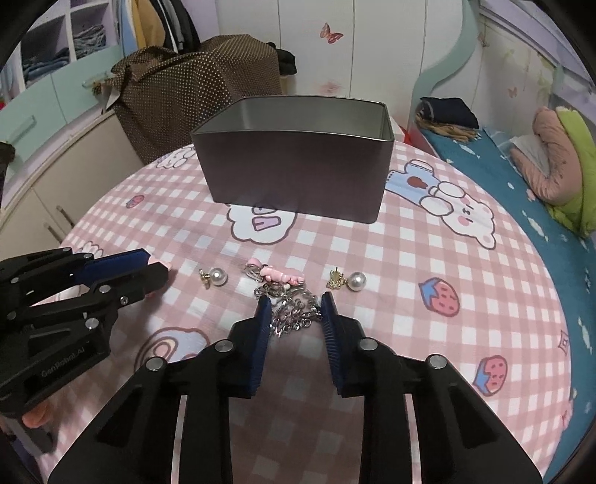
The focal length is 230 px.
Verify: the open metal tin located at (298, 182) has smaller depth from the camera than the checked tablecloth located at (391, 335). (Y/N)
N

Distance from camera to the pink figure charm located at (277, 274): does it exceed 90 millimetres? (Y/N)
Y

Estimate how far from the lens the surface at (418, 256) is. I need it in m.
about 0.147 metres

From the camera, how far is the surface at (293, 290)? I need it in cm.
about 13.4 centimetres

